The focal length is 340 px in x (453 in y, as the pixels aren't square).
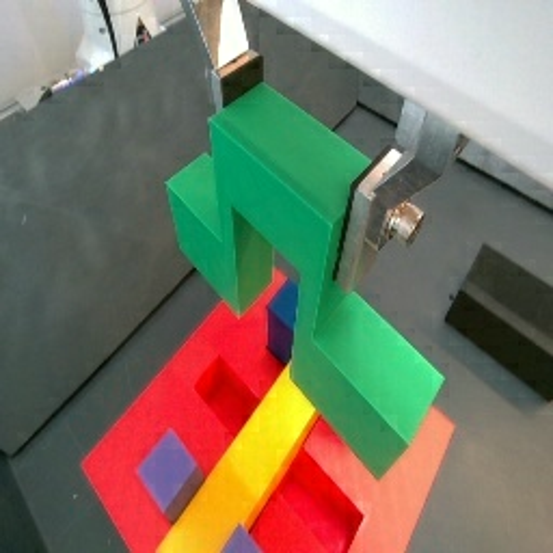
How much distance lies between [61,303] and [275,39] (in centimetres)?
40.6

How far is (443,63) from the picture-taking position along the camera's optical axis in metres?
0.063

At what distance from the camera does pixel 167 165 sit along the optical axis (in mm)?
423

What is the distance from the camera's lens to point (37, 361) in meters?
0.346

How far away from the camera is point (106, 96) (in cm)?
38.2

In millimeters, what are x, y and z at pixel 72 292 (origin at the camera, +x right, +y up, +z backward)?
(-215, -11, -365)

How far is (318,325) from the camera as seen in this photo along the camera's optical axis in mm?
162

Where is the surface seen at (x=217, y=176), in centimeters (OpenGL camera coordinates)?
(-2.5, 3.7, -16.3)

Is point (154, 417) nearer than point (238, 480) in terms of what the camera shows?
No

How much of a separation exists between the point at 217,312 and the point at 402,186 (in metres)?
0.271

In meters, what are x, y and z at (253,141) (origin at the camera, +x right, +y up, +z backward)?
(-0.007, 0.043, -0.139)

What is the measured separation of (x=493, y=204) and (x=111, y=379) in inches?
21.71

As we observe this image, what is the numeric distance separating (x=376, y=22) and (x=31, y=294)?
38.6 centimetres

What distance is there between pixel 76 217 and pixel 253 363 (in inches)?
9.03

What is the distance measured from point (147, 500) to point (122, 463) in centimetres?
3.4

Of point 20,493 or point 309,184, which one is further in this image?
point 20,493

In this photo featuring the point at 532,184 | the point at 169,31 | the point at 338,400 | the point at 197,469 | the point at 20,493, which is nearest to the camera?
the point at 338,400

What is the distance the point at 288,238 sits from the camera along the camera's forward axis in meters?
0.141

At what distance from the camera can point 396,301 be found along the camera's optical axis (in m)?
0.421

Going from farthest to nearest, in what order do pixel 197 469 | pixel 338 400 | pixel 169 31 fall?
pixel 169 31, pixel 197 469, pixel 338 400

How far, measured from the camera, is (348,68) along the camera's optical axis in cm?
60.8

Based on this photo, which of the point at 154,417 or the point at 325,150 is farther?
the point at 154,417

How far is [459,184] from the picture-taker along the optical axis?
52.1cm
